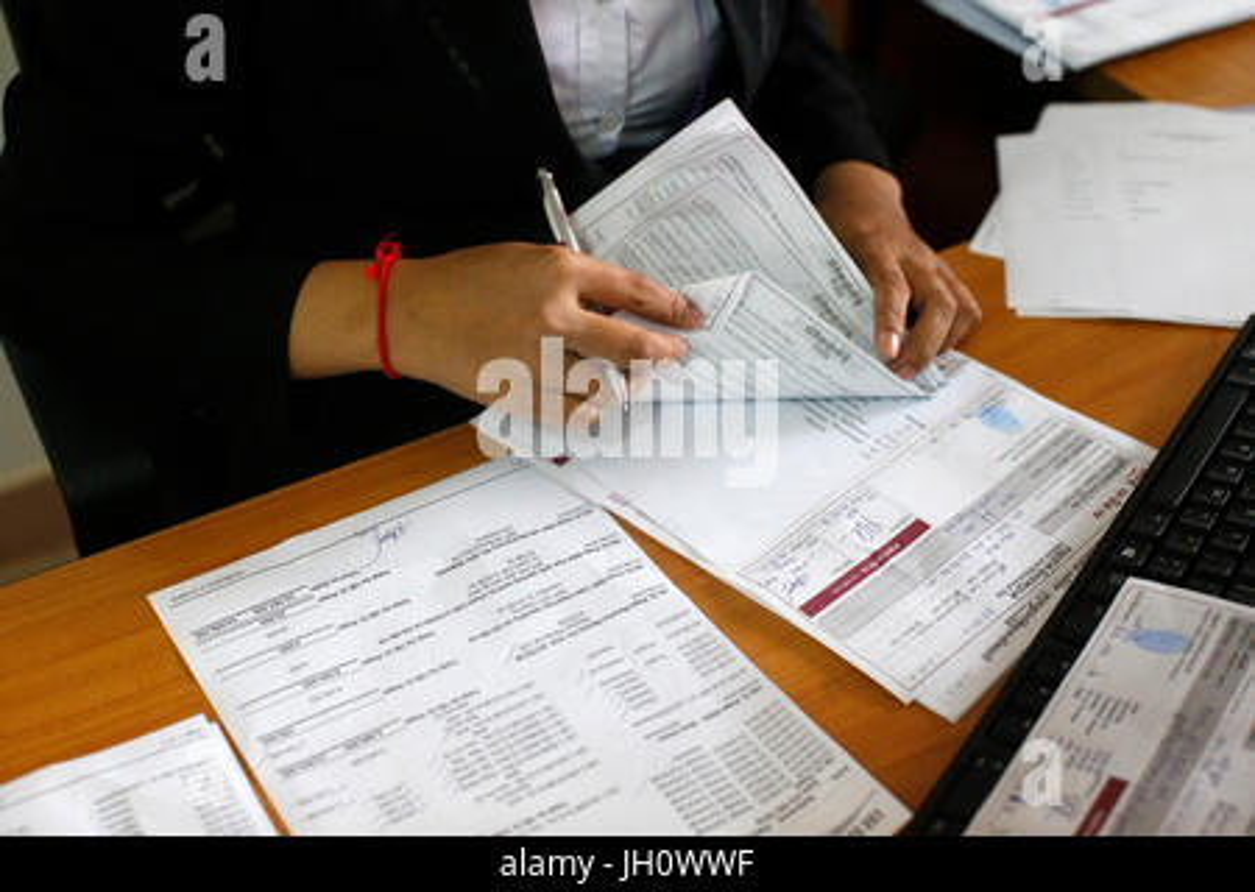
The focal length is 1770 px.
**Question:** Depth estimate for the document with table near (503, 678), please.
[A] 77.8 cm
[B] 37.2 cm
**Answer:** A

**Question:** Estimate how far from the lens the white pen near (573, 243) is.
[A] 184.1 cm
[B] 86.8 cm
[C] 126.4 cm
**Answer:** B

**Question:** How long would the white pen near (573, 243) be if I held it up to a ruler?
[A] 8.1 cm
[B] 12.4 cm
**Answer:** B

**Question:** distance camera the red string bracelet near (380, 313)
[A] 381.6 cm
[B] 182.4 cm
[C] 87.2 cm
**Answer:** C

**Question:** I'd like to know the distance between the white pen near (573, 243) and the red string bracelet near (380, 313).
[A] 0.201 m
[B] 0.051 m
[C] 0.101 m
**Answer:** C

